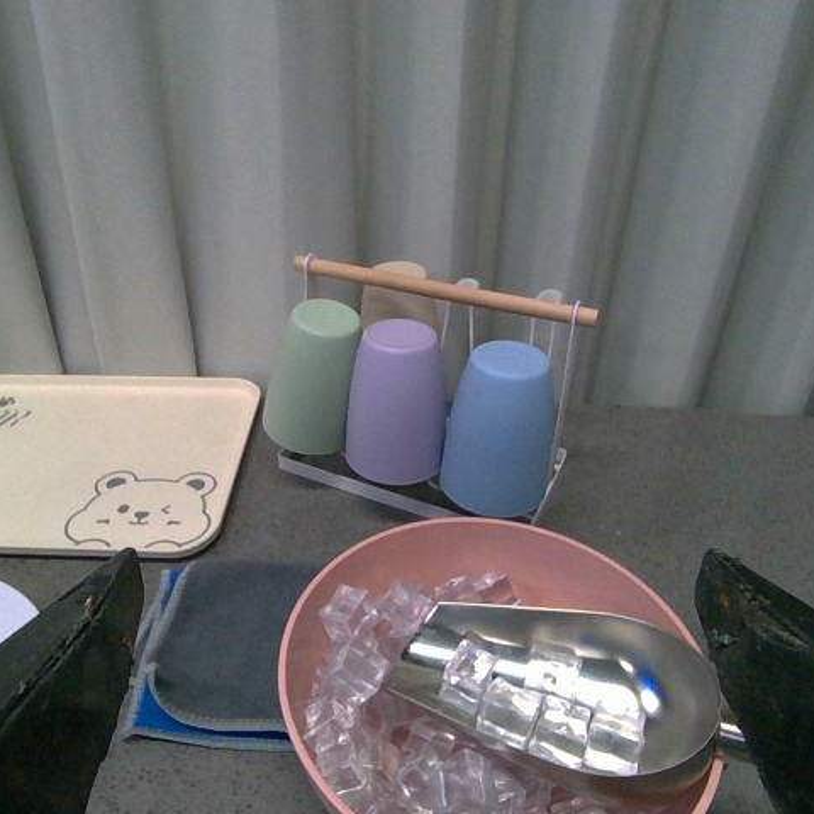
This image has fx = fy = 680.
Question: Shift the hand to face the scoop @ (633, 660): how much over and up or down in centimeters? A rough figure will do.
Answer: Right by 12 cm and down by 18 cm

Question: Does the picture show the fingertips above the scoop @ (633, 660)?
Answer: Yes

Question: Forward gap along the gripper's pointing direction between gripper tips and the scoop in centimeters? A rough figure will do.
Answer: 14 cm

